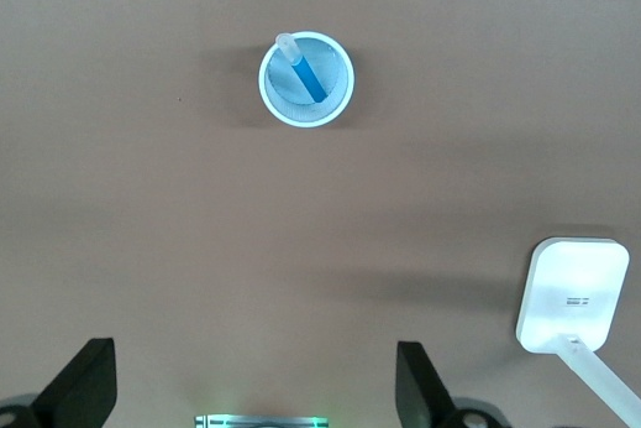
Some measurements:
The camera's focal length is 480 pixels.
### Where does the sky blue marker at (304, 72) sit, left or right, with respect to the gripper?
right

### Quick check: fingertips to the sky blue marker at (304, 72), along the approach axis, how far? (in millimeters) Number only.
329

